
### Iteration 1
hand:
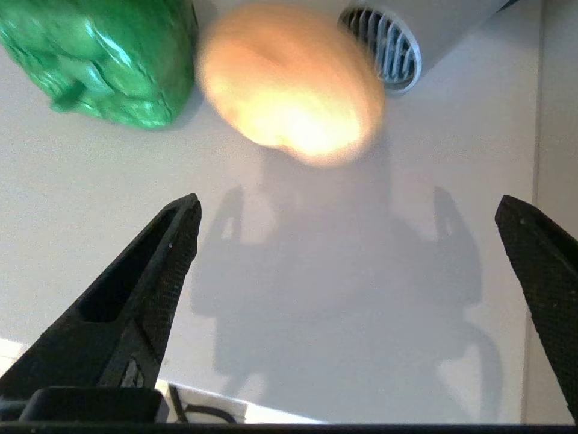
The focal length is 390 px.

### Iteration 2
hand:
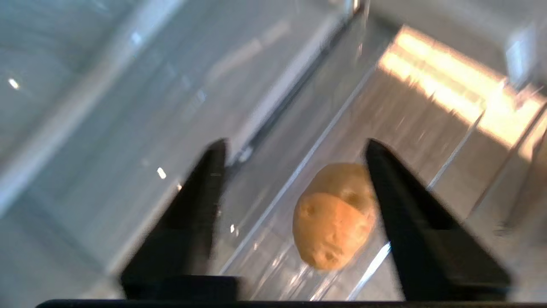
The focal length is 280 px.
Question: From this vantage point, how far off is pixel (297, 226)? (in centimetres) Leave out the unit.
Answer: 21.3

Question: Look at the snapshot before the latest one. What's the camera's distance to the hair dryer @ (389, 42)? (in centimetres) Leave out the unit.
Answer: 18.4

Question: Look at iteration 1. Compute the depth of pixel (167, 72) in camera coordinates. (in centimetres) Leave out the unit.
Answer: 18.3

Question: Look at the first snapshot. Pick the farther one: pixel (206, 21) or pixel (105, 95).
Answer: pixel (206, 21)

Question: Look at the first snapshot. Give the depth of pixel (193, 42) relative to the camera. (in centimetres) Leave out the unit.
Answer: 21.0

